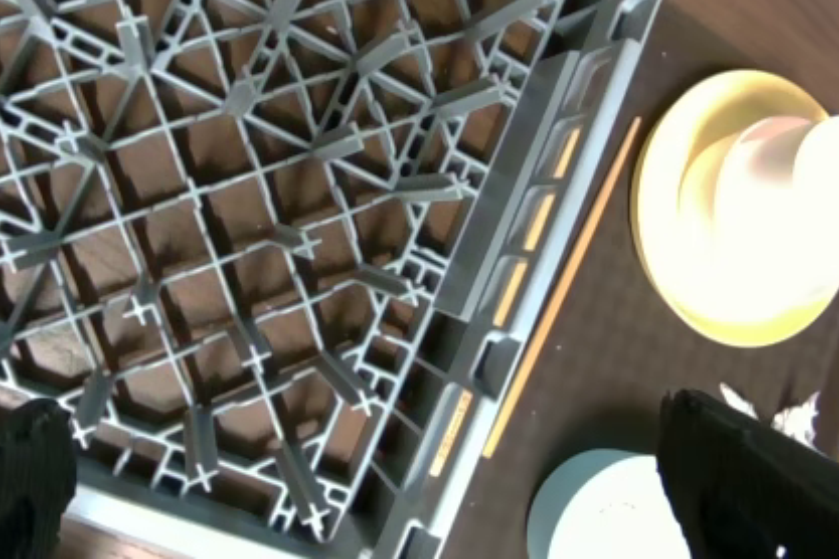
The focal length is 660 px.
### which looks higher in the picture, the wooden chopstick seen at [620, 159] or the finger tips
the wooden chopstick seen at [620, 159]

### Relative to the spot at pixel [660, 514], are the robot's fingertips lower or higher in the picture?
higher

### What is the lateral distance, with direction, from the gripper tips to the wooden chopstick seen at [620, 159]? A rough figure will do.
17cm to the right

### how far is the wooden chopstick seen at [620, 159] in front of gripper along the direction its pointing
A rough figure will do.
32cm

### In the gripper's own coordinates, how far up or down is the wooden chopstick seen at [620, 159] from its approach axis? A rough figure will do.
9cm down

